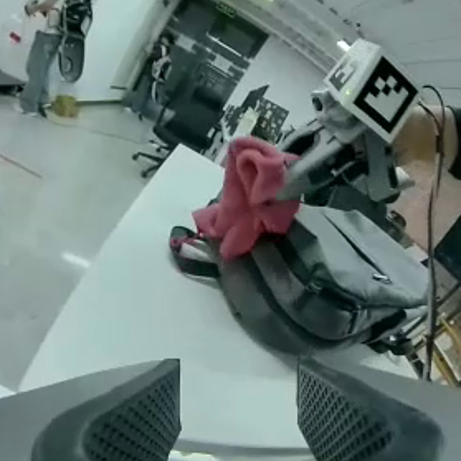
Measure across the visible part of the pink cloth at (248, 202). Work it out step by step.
Real size ≈ 9.0 cm
Endpoints: (221, 188), (290, 224)
Size in pixels = √((290 − 221)² + (224 − 188)²) = 78 px
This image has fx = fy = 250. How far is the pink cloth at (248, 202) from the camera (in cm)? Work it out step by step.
Depth = focal length × real size ÷ size in pixels = 250 × 9.0 ÷ 78 = 28.8 cm
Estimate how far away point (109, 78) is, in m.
3.301
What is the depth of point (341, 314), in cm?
26.1
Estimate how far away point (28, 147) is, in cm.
157.6
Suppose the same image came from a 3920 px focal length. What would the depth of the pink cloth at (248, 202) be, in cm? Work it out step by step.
Depth = focal length × real size ÷ size in pixels = 3920 × 9.0 ÷ 78 = 452.3 cm
